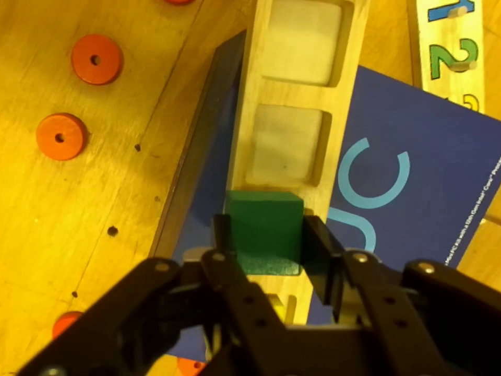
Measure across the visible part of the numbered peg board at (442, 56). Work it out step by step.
True size ≈ 5.5 cm
Endpoints: (419, 57), (483, 55)
Size in the image = sqrt((483 - 419)^2 + (57 - 55)^2) = 64 px
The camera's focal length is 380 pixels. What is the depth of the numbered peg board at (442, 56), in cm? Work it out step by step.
Depth = focal length * true size / size in the image = 380 * 5.5 / 64 = 32.7 cm
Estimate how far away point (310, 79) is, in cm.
18.6
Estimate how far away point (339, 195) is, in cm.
21.7
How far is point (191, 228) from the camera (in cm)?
21.2
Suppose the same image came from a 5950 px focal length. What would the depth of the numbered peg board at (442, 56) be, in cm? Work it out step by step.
Depth = focal length * true size / size in the image = 5950 * 5.5 / 64 = 511.3 cm
